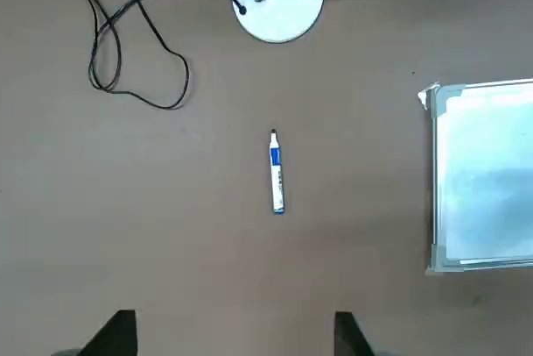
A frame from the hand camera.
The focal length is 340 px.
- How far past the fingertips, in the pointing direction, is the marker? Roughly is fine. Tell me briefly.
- The marker: 40 cm.
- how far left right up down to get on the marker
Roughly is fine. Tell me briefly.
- Shift it 3 cm to the right and 5 cm up.
